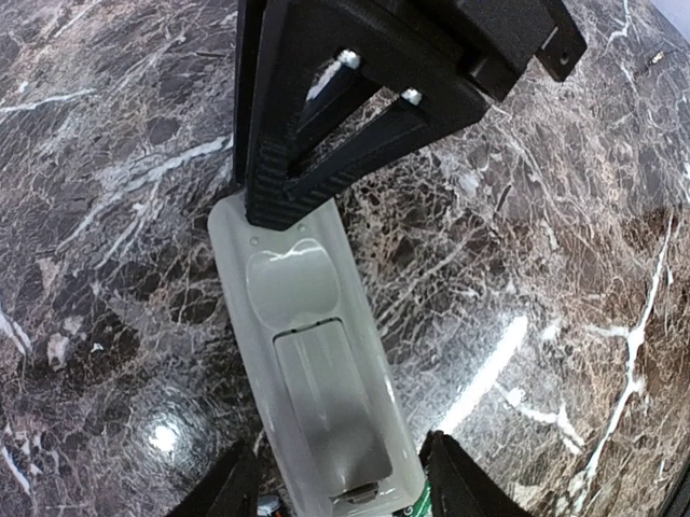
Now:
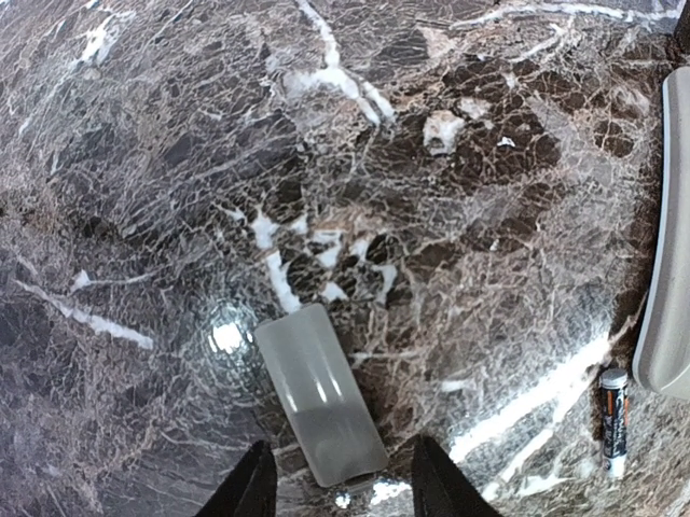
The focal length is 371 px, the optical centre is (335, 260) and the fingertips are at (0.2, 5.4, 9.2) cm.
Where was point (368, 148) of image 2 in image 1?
[23, 373]
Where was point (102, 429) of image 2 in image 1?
out of view
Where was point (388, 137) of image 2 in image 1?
[31, 363]
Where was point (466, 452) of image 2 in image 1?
out of view
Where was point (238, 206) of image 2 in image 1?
out of view
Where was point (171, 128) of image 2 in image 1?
out of view
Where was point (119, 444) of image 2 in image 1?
out of view
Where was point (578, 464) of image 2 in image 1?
out of view
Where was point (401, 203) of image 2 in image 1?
[47, 409]
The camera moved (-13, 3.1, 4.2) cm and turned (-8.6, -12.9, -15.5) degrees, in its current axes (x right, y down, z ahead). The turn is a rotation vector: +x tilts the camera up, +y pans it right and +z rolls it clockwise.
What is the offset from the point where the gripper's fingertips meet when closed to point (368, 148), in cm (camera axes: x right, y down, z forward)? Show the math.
Match in image 1: (23, 373)
Lens distortion: too large to triangulate
Depth ≈ 11.5 cm
Right of the camera = (x − centre x) × depth ÷ focal length = (368 − 335) × 11.5 ÷ 371 = 1.0 cm
Down from the camera = (y − centre y) × depth ÷ focal length = (148 − 260) × 11.5 ÷ 371 = -3.5 cm
Offset = (right, down, depth) − fingertips = (1.0, -3.5, 11.5) − (0.2, 5.4, 9.2) = (0.8, -8.9, 2.3) cm
Between the fingers? no
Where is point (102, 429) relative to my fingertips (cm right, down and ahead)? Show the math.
Match in image 1: out of view, so can't triangulate
Depth ≈ 11.9 cm
Right of the camera ≈ -9.5 cm
Down from the camera ≈ 6.9 cm
Offset = (right, down, depth) − fingertips = (-9.5, 6.9, 11.9) − (0.2, 5.4, 9.2) = (-9.7, 1.5, 2.7) cm
Between the fingers? no
